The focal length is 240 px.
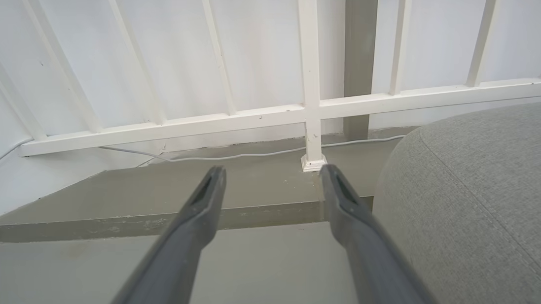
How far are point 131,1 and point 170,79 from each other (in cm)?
24.2

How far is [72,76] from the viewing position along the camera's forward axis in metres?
0.567

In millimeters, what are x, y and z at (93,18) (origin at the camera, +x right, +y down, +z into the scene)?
(-537, -404, 702)

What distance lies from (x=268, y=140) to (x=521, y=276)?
753 millimetres

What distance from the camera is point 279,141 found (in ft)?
2.777

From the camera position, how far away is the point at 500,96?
56.0cm

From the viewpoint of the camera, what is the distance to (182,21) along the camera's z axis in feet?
2.346

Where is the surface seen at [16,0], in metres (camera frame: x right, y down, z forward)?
(-0.646, -0.387, 0.559)

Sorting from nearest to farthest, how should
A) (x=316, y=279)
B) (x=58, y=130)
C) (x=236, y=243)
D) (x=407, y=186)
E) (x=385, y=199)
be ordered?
1. (x=407, y=186)
2. (x=385, y=199)
3. (x=316, y=279)
4. (x=236, y=243)
5. (x=58, y=130)

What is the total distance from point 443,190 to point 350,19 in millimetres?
595

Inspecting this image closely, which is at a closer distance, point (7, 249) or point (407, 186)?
point (407, 186)

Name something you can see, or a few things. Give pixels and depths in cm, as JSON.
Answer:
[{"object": "white railing", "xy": [309, 76], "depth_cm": 55.4}, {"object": "grey upholstered seat", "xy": [491, 199], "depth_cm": 20.2}]

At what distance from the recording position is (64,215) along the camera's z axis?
2.106 feet

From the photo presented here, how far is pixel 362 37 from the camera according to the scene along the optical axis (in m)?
0.686

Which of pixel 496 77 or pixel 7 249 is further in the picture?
pixel 496 77

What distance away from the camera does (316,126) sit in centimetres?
61.2

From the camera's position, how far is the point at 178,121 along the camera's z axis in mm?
626

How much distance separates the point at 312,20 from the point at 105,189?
747 mm
